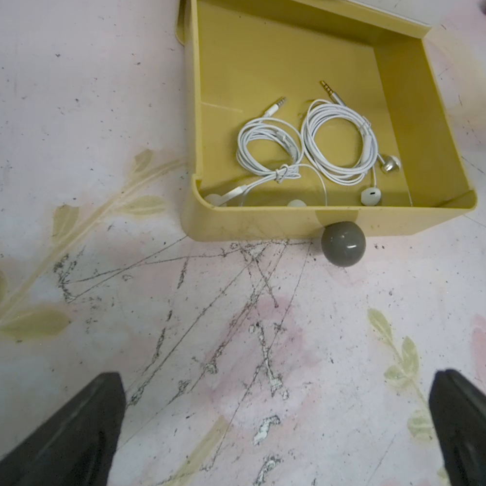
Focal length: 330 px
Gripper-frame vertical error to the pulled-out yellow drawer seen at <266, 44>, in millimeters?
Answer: Go 77 mm up.
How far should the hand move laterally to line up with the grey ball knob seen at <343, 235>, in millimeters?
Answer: Probably 41 mm to the right.
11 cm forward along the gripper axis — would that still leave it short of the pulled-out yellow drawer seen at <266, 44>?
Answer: Yep
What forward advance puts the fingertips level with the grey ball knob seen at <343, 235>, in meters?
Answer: 0.113 m ahead.
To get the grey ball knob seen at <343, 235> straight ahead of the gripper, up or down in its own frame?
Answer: It's down in the gripper's frame.
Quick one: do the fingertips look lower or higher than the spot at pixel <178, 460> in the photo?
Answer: In the photo, the fingertips appear higher than the spot at pixel <178, 460>.
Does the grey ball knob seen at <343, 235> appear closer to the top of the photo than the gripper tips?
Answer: Yep.
